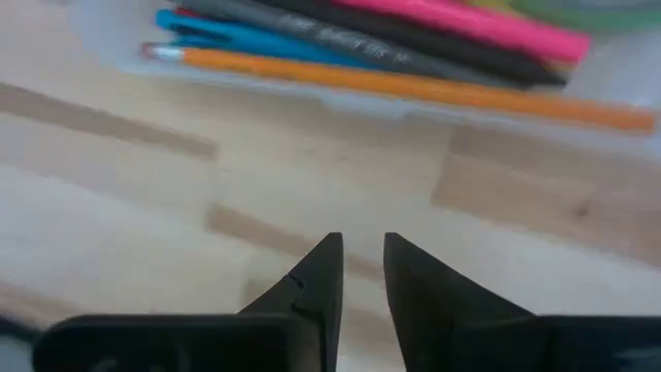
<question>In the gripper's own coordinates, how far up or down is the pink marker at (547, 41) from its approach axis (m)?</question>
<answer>Up: 0.062 m.</answer>
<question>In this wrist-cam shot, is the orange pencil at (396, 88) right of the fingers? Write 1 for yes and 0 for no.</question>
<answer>1</answer>
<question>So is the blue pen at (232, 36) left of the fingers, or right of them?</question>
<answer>Left.</answer>
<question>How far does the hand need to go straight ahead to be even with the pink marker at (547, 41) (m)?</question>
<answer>0.019 m.</answer>
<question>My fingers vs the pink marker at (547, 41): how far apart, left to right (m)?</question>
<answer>Right: 0.058 m.</answer>
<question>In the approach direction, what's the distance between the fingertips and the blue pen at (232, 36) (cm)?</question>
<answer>3.9 cm.</answer>
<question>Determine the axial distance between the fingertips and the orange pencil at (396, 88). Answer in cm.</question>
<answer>1.8 cm.</answer>
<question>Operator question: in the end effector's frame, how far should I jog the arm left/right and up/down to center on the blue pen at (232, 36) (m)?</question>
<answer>Left: 0.047 m, up: 0.065 m.</answer>
